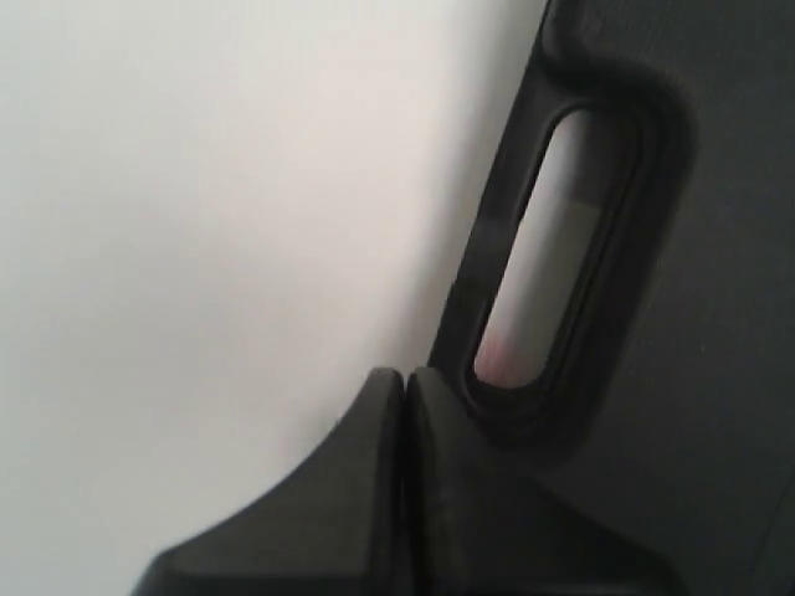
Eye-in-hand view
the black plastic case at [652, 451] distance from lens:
16.8 cm
